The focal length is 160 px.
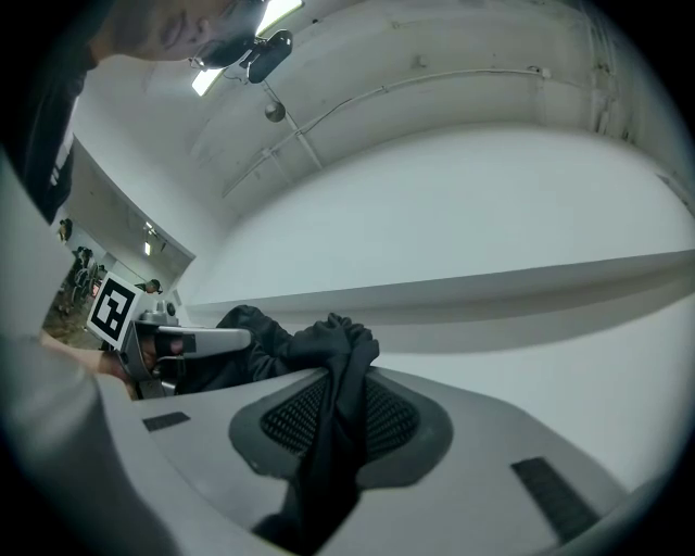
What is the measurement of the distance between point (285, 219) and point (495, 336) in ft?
4.084

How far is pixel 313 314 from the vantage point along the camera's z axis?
666 millimetres

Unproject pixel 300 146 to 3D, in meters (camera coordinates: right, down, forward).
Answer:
(-0.479, -1.331, 1.310)

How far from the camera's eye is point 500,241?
320mm

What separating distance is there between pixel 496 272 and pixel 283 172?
201.9 cm

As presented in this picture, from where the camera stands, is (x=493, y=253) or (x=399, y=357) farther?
(x=399, y=357)

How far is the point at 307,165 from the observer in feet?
4.834

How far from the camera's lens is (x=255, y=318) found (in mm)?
183

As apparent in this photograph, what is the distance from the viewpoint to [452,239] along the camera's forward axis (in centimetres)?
39.2

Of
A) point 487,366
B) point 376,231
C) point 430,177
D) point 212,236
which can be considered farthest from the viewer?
point 212,236

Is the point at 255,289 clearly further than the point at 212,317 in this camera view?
No

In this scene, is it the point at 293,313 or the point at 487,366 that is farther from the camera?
the point at 293,313

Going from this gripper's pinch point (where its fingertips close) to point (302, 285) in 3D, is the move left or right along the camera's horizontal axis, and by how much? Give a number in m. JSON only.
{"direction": "left", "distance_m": 0.157}

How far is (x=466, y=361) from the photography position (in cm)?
34.7

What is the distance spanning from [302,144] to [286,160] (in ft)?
0.850

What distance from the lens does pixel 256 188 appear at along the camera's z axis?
1.757 metres

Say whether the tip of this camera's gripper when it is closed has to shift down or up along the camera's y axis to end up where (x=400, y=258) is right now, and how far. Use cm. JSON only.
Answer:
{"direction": "up", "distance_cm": 11.4}

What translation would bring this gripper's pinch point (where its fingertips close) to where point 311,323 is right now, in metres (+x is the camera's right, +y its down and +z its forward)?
(-0.148, 0.118, 0.542)

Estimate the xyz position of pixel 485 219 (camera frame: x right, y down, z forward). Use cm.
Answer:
(39.0, -17.5, 37.2)

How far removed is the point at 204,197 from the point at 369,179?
2.349 m

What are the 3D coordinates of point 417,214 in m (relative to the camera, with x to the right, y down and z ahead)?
(0.232, -0.226, 0.509)

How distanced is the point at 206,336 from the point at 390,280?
379mm

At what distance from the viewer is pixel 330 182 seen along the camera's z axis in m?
1.087

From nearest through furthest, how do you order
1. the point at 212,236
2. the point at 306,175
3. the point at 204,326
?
the point at 204,326 → the point at 306,175 → the point at 212,236

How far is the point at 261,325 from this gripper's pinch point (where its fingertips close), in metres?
0.112

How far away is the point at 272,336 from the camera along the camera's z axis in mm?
170

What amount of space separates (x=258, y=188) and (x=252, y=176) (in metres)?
0.169
